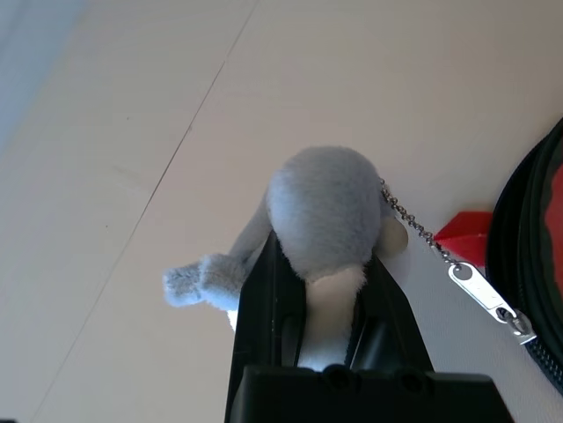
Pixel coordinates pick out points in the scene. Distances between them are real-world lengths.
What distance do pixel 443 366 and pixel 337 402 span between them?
0.118 metres

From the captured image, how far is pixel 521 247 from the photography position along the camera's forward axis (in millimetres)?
142

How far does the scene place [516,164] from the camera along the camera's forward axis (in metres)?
0.154

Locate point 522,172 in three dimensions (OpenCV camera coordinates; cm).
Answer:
(10.5, -1.8, 15.0)

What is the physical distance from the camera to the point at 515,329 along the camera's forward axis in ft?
0.453

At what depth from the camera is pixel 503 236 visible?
149 millimetres

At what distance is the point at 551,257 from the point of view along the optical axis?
0.134 m

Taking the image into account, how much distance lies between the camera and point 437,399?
0.189ft

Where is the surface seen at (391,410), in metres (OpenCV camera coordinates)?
(0.018, 0.032, 0.056)

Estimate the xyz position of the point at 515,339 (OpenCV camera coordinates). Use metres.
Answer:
(0.094, 0.051, 0.138)

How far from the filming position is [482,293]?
0.149 metres

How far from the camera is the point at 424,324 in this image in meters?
0.160

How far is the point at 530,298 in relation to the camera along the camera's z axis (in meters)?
0.135
